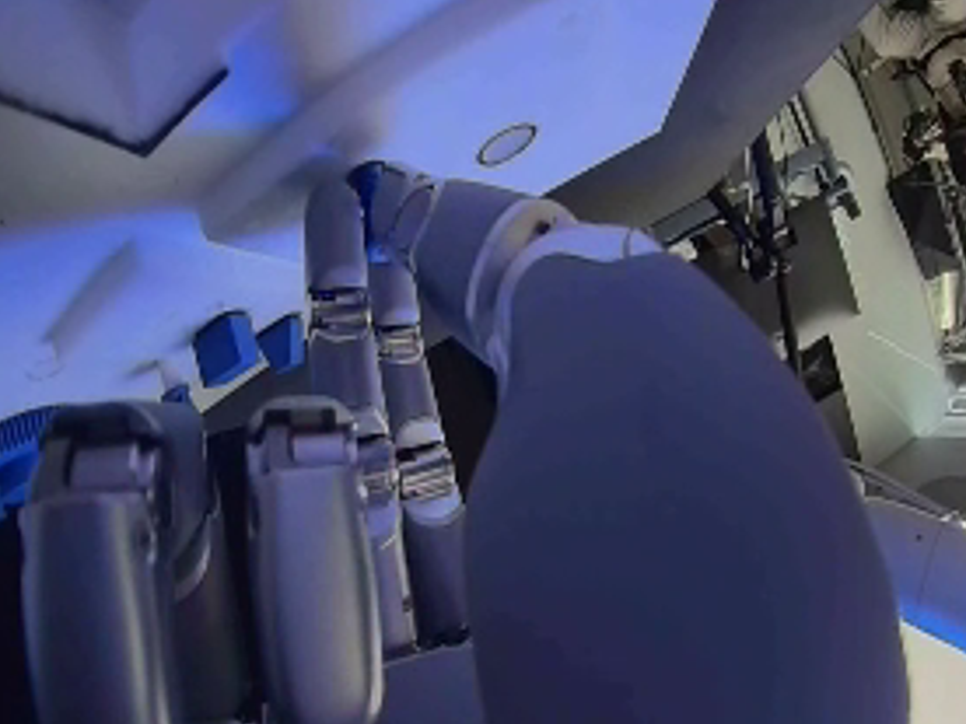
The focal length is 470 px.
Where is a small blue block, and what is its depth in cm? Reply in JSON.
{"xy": [225, 348], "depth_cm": 16.0}
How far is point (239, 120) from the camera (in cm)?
9.0
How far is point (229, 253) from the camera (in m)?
0.13
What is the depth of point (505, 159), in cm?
17.8
